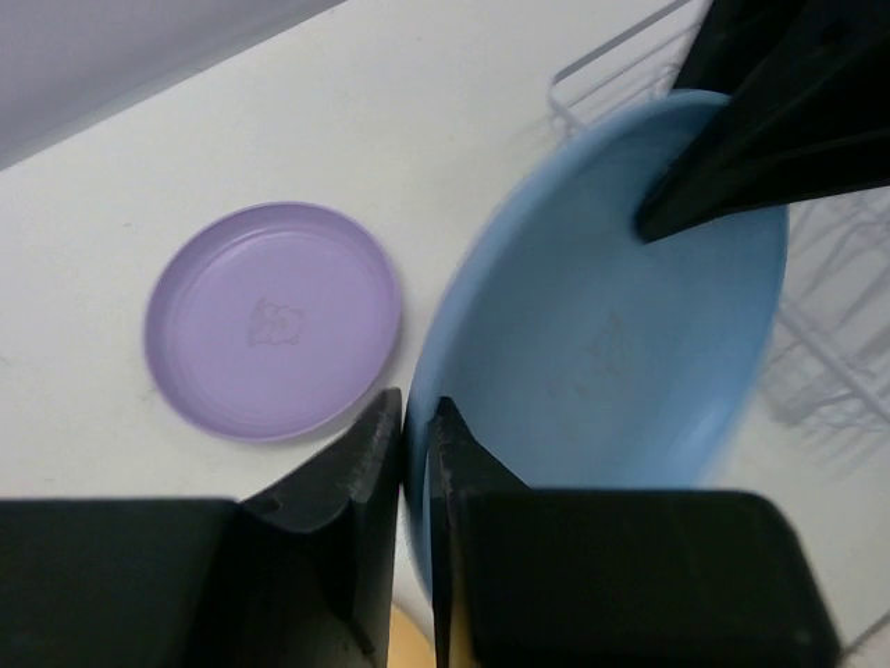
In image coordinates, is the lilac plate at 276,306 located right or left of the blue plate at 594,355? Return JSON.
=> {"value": "left"}
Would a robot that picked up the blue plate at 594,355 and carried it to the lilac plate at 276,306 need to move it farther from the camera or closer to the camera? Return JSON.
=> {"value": "farther"}
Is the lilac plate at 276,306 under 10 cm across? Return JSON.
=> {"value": false}
